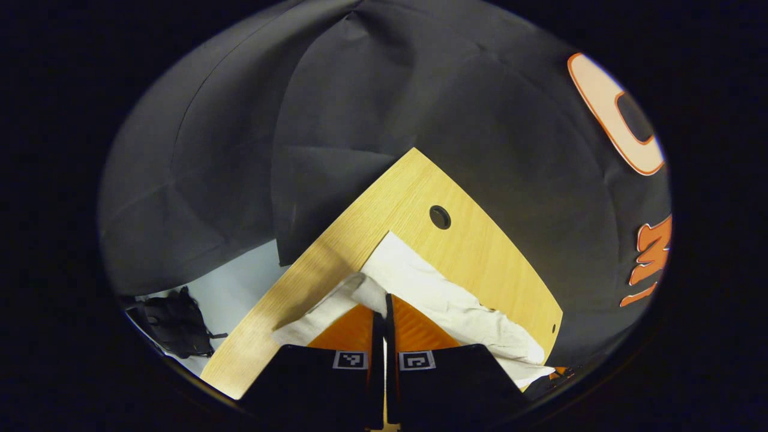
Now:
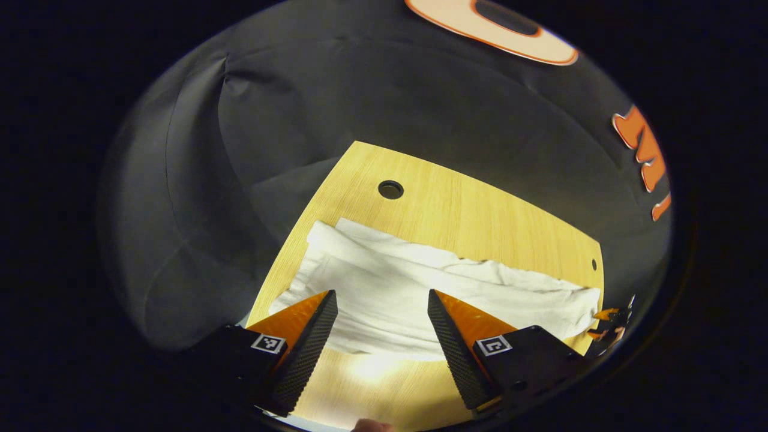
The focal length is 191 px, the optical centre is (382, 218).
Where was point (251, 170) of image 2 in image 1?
[302, 129]
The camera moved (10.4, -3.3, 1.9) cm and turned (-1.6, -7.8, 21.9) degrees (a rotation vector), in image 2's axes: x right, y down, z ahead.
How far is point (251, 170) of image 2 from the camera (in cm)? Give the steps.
In image 1: (302, 129)
Lens distortion: too large to triangulate
Depth ≈ 35.8 cm
